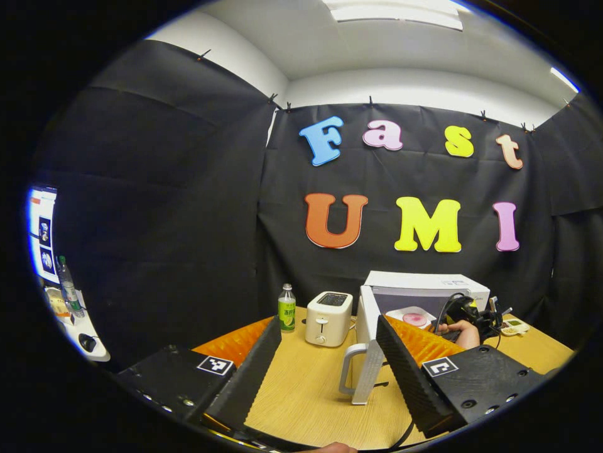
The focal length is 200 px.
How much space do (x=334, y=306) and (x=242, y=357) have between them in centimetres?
51.1

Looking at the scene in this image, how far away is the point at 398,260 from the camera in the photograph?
830mm

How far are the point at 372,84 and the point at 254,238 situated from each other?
1545mm

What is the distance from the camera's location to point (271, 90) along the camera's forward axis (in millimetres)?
1414

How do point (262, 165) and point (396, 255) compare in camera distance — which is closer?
point (396, 255)

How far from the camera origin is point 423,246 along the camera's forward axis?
2.609ft

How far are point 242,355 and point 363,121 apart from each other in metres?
1.228

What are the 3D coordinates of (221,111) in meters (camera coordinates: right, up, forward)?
(-0.420, 0.627, 0.780)

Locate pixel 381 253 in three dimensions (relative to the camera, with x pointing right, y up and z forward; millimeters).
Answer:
(365, -143, 860)

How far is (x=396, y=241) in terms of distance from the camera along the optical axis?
84.5cm

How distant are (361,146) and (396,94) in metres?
0.667

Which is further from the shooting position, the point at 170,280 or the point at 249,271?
the point at 249,271

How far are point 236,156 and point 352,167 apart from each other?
0.586 m

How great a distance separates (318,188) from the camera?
100.7cm

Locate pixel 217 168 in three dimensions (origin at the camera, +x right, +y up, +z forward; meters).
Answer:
(-0.392, 0.291, 0.825)

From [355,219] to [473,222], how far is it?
60.2cm

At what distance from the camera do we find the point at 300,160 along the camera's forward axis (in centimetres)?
105.4

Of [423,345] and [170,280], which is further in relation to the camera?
[170,280]

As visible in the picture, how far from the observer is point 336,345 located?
1.641ft

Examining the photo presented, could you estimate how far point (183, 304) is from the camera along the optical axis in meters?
0.688

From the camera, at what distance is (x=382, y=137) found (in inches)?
36.43

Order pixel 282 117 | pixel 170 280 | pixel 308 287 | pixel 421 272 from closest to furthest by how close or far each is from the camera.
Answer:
pixel 170 280 < pixel 421 272 < pixel 308 287 < pixel 282 117

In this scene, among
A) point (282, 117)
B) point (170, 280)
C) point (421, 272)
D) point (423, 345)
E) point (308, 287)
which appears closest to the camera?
point (423, 345)
